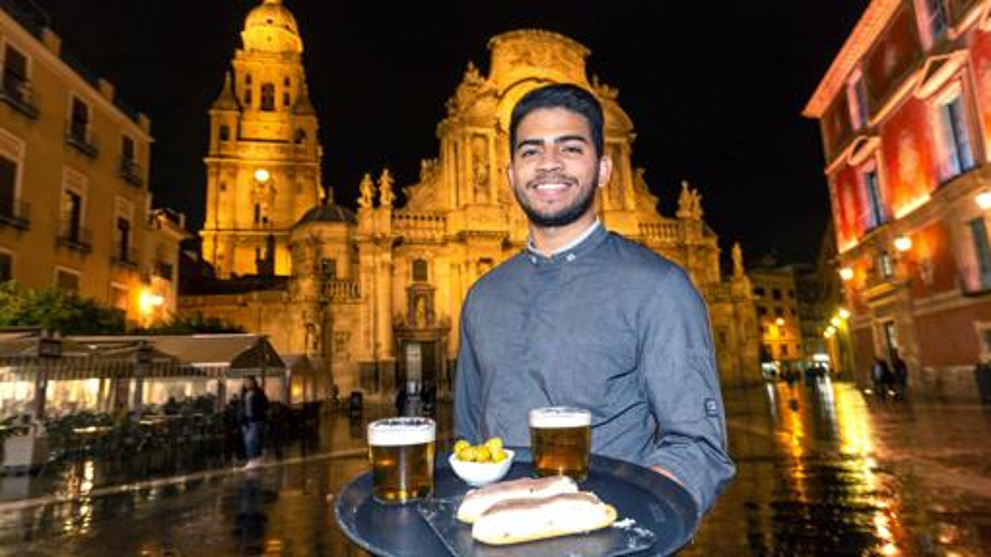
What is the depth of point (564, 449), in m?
1.939
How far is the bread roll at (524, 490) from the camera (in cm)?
164.0
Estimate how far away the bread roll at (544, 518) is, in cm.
144.0
